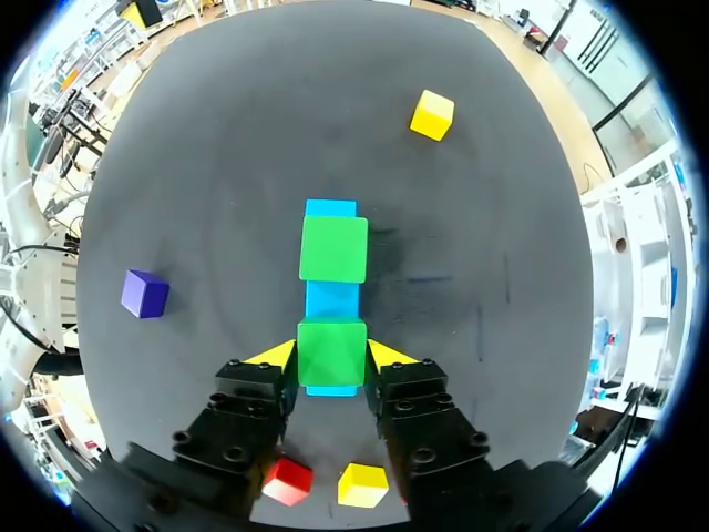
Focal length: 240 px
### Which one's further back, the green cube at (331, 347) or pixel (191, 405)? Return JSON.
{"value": "pixel (191, 405)"}

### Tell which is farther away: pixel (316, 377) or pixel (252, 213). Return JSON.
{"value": "pixel (252, 213)"}

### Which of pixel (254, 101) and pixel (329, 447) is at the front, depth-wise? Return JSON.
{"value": "pixel (329, 447)"}

